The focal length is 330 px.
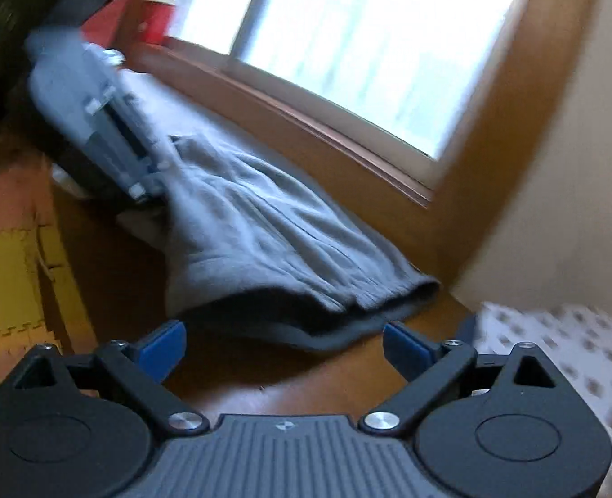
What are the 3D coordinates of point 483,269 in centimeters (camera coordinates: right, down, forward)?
(25.6, 2.9, 42.8)

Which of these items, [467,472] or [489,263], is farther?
[489,263]

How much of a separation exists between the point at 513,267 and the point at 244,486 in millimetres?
466

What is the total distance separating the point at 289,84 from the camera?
0.775 metres

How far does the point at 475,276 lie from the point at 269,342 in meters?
0.335

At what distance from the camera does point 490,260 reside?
0.420 m

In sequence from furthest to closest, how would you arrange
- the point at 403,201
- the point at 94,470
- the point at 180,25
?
the point at 180,25
the point at 403,201
the point at 94,470

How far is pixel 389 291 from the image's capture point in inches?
13.72

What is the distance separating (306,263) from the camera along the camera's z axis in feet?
1.064

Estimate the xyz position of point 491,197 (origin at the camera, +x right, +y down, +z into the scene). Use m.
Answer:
(0.256, -0.069, 0.402)

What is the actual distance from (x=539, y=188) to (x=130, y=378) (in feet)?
1.557

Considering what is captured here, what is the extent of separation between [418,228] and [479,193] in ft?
0.367

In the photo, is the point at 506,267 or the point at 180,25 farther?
the point at 180,25

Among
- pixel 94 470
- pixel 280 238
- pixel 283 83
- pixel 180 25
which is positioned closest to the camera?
pixel 94 470

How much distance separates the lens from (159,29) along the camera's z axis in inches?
41.68

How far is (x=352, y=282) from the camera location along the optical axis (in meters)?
0.331

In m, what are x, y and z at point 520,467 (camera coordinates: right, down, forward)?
(0.037, 0.037, 0.038)

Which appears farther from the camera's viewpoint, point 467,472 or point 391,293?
point 391,293

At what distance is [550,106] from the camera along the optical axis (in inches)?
12.65

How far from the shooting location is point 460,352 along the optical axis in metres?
0.087

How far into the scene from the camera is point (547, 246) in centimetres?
36.0

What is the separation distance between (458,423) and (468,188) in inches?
17.31

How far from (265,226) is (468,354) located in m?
0.271
